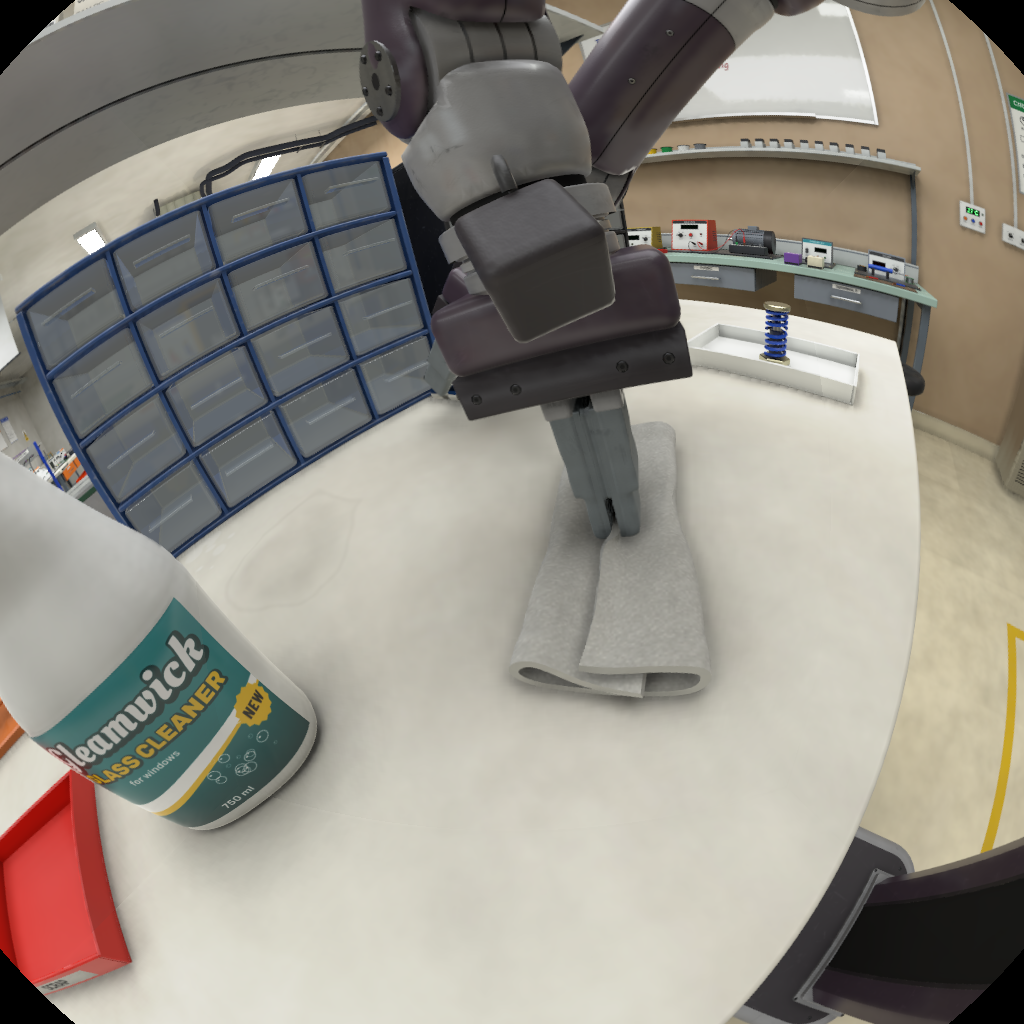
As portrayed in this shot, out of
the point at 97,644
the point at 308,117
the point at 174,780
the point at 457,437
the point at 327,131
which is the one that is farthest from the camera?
the point at 327,131

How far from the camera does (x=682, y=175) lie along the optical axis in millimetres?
1747

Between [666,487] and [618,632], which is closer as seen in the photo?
[618,632]

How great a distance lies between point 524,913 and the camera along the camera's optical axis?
88 mm

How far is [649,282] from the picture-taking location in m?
0.116

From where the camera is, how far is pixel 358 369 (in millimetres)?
390

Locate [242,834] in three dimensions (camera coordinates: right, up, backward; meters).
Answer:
(-0.122, -0.146, -0.113)

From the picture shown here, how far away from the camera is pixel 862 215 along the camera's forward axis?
3.752 feet

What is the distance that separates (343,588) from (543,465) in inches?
6.43

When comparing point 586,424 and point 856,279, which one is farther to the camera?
point 856,279

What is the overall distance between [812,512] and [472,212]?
0.797ft

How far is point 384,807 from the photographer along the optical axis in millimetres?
127

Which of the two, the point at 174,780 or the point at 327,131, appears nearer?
the point at 174,780

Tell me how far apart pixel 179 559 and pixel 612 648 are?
1.304 ft

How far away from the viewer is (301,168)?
0.826ft

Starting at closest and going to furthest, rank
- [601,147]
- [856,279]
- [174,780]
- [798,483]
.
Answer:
[174,780] < [601,147] < [798,483] < [856,279]

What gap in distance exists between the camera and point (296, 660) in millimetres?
193

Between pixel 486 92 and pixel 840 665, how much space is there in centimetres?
25.4

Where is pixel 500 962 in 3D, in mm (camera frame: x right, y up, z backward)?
(-4, -148, -74)

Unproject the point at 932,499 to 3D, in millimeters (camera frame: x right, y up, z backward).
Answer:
(1906, 57, -1128)

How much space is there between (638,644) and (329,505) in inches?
10.54

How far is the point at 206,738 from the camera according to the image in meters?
0.101

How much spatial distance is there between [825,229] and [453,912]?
2.744 meters
